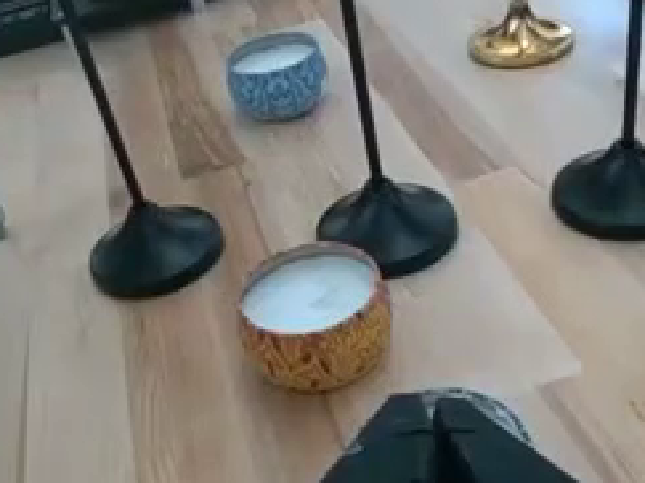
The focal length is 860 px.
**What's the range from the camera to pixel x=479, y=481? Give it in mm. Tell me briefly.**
In camera coordinates, pixel x=479, y=481 has a depth of 77 mm.

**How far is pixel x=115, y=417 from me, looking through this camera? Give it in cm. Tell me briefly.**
The range from the camera to pixel x=115, y=417 is 34.9 cm.

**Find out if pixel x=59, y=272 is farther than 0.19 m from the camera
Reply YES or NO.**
YES.

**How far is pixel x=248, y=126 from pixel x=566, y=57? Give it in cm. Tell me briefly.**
In the real scene, pixel x=248, y=126 and pixel x=566, y=57 are separated by 20.2 cm, point to point.

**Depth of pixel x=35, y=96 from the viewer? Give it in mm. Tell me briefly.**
Pixel x=35, y=96 is at a depth of 635 mm.

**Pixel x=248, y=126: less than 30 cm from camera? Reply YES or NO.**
NO.

